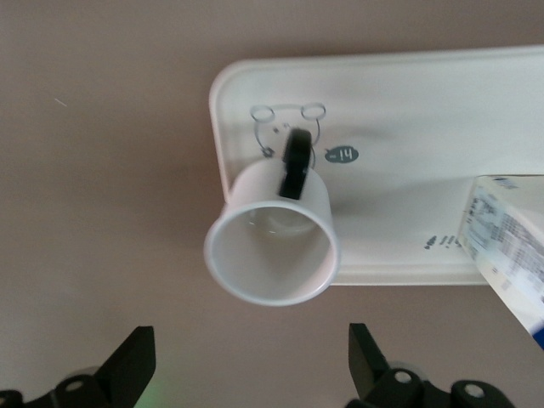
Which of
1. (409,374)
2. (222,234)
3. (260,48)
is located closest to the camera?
(409,374)

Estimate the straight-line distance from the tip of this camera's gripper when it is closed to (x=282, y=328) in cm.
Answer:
25.7

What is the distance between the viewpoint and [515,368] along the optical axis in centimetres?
41.2

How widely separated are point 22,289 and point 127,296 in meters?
0.13

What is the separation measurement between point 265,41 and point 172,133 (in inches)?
4.29

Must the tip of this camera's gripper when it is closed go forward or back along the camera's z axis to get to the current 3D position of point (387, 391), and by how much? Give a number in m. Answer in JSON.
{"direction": "back", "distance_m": 0.067}

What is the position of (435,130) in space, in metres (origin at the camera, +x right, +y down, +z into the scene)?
(0.132, -0.063, 0.268)

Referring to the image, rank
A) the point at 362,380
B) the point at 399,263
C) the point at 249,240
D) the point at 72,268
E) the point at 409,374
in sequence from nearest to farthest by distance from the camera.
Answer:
the point at 409,374
the point at 362,380
the point at 249,240
the point at 399,263
the point at 72,268

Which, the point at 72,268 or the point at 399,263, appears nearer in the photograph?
the point at 399,263

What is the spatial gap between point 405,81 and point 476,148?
8.7cm

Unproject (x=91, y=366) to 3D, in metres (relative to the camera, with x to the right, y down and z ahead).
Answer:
(-0.265, 0.230, 0.472)

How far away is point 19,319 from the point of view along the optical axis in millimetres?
429

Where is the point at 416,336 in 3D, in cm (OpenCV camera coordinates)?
(17.2, 15.5, 39.6)

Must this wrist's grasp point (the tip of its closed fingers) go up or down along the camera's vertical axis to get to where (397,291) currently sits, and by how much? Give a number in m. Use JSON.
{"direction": "down", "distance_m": 0.031}

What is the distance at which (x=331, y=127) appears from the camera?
0.27m

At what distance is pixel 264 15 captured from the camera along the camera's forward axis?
0.23m

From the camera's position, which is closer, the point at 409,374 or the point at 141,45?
the point at 409,374

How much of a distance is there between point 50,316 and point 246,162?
347 mm

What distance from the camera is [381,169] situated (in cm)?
28.8

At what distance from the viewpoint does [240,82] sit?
0.26 m

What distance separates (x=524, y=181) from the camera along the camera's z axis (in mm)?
271

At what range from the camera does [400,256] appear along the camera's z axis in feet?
1.10

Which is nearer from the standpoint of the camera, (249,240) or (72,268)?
(249,240)

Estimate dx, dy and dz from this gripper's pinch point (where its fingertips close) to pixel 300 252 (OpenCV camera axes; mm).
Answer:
(35, -21, 145)

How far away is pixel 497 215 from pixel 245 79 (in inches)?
8.90

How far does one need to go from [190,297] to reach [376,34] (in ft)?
1.07

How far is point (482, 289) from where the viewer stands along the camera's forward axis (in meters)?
0.35
